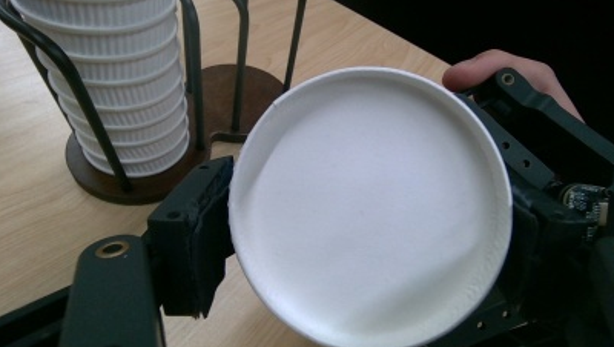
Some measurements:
Q1. Would you say the spot at x=92, y=120 or the spot at x=370, y=278 is farther from the camera?
A1. the spot at x=92, y=120

Q2. distance from camera to the spot at x=221, y=102 (cm)?
A2. 31.8 cm

Q3. What's the depth to the spot at x=504, y=89 (cm)?
A3. 12.7 cm

Q4. Where along the depth axis is the spot at x=118, y=223, counting from the camera (cm)?
A4. 23.6 cm

Q5. quick check: the spot at x=600, y=195 or the spot at x=499, y=214 closer to cam?
A5. the spot at x=499, y=214

Q6. how far apart the spot at x=504, y=89 and the spot at x=118, y=223
I need it in cm.
A6. 24.6 cm

